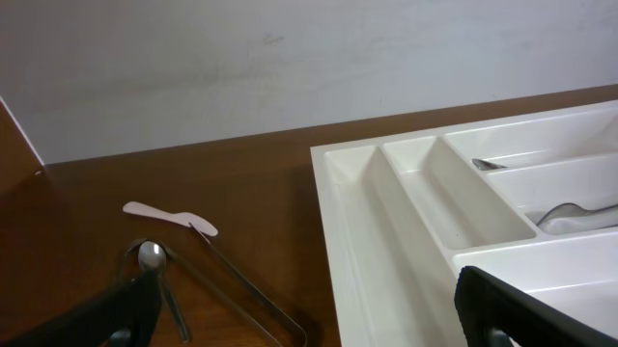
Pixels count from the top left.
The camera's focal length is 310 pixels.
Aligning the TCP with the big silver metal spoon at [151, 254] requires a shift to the left.
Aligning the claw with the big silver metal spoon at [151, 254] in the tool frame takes 175 mm left and 158 mm down.
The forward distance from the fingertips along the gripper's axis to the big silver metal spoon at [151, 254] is 197 mm.
